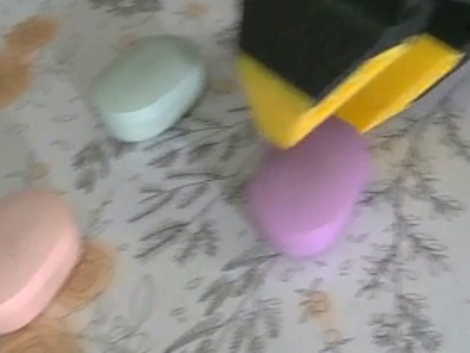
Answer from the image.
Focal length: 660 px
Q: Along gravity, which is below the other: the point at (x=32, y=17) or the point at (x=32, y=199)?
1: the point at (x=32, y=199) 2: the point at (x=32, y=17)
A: 2
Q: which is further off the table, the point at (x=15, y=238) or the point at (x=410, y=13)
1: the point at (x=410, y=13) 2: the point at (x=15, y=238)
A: 1
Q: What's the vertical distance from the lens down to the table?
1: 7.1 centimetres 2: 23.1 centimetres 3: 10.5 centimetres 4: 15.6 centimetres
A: 2
